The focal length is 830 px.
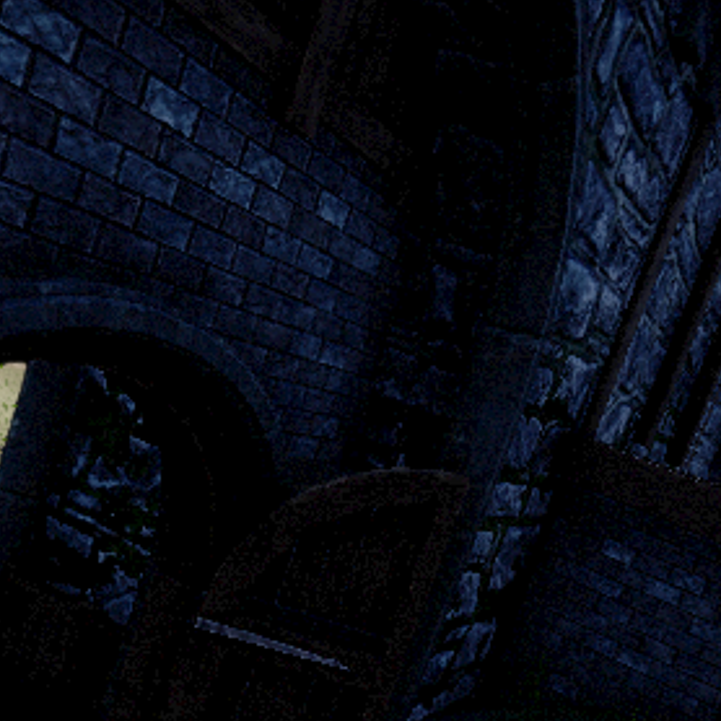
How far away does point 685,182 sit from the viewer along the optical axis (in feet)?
26.4

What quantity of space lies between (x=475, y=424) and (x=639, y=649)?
3378 mm

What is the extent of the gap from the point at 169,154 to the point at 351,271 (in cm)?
169

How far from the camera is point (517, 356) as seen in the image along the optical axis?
5841 mm

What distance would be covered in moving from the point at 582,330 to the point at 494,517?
181cm

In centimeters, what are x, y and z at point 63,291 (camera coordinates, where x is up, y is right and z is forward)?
(24, -119, 403)

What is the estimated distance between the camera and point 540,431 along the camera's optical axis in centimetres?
717

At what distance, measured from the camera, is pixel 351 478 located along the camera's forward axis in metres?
5.42

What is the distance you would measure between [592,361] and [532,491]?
4.45ft

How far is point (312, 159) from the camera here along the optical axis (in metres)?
5.39

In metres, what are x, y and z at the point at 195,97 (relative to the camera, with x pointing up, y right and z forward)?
(1.20, -0.70, 4.61)

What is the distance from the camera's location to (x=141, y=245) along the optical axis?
4.58 meters

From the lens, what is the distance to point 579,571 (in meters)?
7.90

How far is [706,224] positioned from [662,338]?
135 centimetres

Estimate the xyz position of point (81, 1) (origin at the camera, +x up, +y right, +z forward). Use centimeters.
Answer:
(137, -103, 405)

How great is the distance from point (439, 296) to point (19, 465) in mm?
4162

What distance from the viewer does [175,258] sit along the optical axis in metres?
4.76

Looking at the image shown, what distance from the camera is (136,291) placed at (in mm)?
4414
